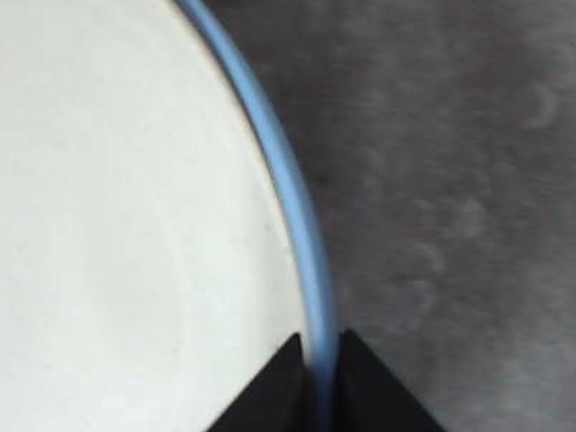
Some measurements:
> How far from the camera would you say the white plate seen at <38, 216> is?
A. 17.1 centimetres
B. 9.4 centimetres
A
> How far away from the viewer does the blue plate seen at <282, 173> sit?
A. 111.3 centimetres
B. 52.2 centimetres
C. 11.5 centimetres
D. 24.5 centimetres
C
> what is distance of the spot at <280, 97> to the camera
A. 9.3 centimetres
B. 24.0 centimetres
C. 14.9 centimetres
B
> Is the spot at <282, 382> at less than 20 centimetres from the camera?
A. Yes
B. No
A
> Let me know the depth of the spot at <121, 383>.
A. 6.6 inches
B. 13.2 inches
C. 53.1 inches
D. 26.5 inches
A
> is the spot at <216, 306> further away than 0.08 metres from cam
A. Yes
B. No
A
